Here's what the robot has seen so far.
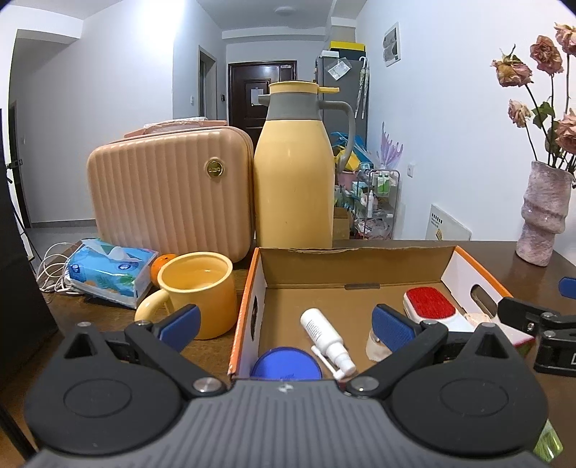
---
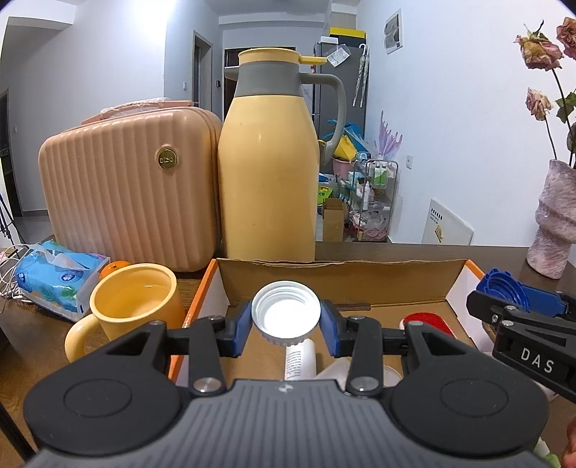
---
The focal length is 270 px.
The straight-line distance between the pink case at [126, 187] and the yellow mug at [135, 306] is one hundred fifty-six millimetres.
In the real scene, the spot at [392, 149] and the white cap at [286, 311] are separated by two thousand seventy-eight millimetres, point to point.
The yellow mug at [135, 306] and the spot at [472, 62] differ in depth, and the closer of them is the yellow mug at [135, 306].
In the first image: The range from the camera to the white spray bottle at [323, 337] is two hundred eighty millimetres.
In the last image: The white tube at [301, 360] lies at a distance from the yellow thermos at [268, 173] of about two hundred ten millimetres.
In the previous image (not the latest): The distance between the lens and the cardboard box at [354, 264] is three hundred ninety-six millimetres.
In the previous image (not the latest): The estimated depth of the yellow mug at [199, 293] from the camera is two hundred seventy-nine millimetres.
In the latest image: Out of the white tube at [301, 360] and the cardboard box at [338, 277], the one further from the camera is the cardboard box.
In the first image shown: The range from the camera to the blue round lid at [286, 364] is two hundred forty millimetres.
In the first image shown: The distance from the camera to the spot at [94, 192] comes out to three hundred eighty-eight millimetres.
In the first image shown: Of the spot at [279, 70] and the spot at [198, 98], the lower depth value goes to the spot at [198, 98].
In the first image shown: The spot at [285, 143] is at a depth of three hundred eighty-nine millimetres.
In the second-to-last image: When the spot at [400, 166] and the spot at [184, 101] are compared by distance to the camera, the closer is the spot at [400, 166].
